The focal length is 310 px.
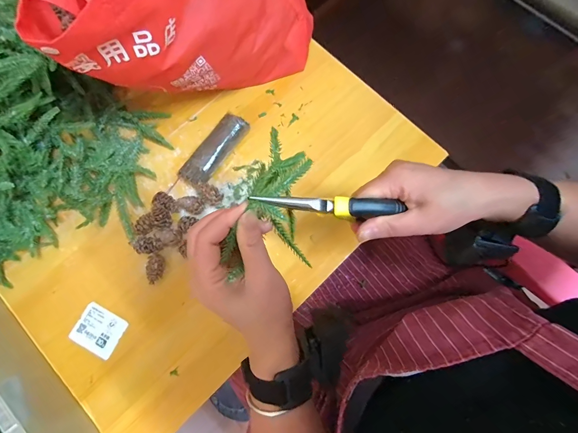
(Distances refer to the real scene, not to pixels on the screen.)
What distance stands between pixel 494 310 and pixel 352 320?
22.1cm

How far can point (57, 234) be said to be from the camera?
0.410 m

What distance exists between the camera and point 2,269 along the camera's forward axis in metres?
0.399

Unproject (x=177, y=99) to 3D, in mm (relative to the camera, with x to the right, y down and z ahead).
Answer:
(-164, -173, 450)

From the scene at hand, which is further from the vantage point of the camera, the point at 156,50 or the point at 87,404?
the point at 87,404

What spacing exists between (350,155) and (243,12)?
0.222 m

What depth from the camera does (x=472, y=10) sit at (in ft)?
1.625

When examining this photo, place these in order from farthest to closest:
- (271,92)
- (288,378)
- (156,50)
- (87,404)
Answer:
(271,92) → (87,404) → (156,50) → (288,378)

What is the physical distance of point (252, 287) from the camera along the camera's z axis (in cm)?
22.3

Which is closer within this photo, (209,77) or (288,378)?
(288,378)

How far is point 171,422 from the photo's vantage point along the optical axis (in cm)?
35.2

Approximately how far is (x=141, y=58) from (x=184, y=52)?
49 mm

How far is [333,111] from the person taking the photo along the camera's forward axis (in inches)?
17.57

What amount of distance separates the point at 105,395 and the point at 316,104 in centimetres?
46.8

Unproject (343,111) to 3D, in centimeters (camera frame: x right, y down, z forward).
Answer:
(8.0, -15.3, 44.5)

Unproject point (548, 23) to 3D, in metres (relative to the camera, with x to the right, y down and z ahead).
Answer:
(0.368, -0.273, 0.433)

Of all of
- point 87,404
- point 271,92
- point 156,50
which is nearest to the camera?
point 156,50

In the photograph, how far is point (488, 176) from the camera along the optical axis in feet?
0.854

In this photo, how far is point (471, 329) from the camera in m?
0.242

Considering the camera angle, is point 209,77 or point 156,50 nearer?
point 156,50

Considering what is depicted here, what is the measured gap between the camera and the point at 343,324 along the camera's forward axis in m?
0.445

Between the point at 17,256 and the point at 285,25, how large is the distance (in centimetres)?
47.1

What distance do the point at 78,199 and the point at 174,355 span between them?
0.742ft
